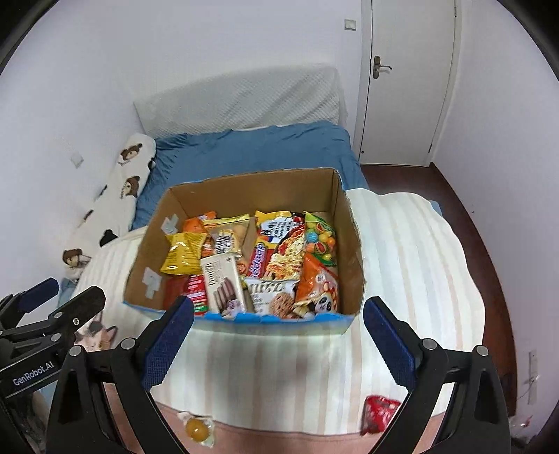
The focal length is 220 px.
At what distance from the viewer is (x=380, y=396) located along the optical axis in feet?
0.742

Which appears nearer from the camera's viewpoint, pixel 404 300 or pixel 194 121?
pixel 404 300

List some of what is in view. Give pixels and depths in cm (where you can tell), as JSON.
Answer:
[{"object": "open cardboard box", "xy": [349, 245], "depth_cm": 30.6}, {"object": "clear-wrapped yellow candy", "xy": [196, 426]}, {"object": "orange packet", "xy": [316, 283], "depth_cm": 30.2}, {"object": "striped white blanket", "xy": [412, 251], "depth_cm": 35.5}, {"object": "white door", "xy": [412, 77], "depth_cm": 108.8}, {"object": "red packet", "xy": [379, 411]}]

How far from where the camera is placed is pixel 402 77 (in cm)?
111.6

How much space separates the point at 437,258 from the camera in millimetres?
334

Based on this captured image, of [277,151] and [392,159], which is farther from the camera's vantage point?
[392,159]

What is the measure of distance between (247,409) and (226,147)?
1475 millimetres

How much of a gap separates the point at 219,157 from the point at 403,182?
1643mm

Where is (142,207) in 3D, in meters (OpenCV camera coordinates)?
(-0.857, -0.166, 1.114)

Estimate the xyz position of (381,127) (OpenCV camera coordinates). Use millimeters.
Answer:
(889, -943, 1553)

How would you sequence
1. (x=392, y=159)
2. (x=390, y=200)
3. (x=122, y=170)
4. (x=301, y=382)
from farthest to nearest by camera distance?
(x=392, y=159) → (x=122, y=170) → (x=390, y=200) → (x=301, y=382)

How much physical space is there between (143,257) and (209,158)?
1163mm

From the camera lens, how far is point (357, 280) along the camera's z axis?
0.260 meters

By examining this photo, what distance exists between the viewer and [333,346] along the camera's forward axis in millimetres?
289

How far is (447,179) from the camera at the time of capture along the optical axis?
5.381ft

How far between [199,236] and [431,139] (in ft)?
7.397

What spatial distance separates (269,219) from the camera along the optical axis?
1.421ft

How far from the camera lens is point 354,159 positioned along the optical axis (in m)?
1.282
